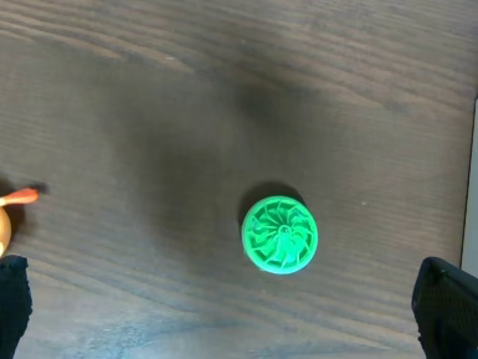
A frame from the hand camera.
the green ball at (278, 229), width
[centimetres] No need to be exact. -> The estimated width of the green ball at (278, 229) is 5 centimetres.
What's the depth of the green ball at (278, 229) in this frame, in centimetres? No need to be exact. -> Along the camera's viewing axis, the green ball at (278, 229) is 27 centimetres out.
